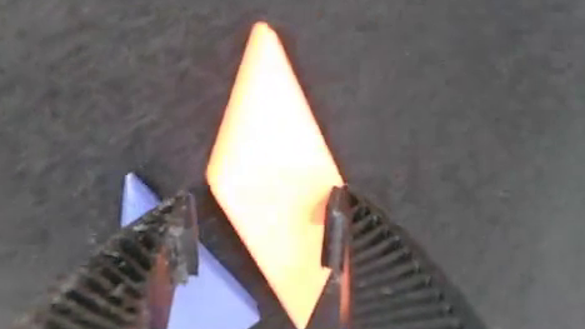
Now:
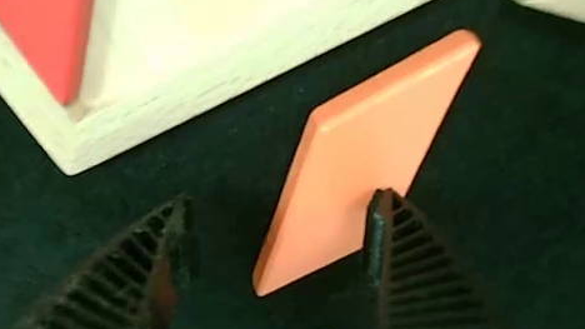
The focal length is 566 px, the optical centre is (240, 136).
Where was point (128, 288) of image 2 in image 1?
on the gripper
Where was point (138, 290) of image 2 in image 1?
on the gripper
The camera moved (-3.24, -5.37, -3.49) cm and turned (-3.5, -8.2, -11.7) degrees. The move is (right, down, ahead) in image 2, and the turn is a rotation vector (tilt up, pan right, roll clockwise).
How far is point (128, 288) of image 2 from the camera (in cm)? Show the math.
In image 1: it moves with the camera, so can't triangulate
Estimated depth: about 9.9 cm
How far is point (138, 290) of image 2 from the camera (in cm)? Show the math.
In image 1: it moves with the camera, so can't triangulate
Estimated depth: about 9.8 cm
